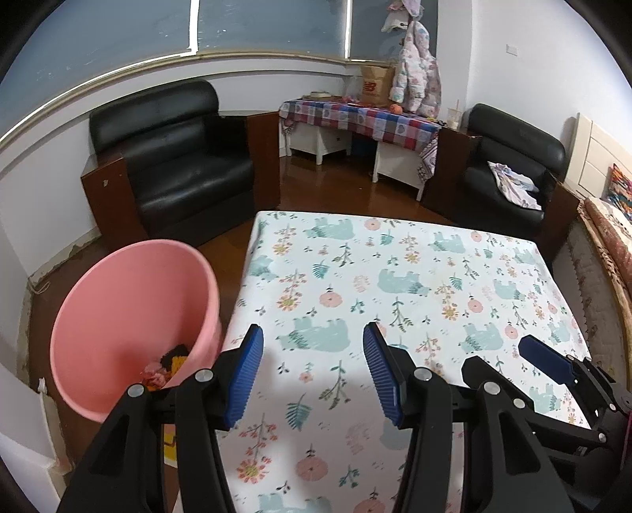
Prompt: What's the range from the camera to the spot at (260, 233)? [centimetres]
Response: 32.2cm.

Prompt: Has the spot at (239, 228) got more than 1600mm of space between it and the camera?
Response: No.

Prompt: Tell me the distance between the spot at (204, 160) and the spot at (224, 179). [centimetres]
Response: 23.1cm.

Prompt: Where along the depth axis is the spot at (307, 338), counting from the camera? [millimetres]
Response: 221mm.

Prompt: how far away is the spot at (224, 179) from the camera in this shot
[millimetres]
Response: 946mm.

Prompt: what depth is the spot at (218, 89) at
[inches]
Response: 49.6in.

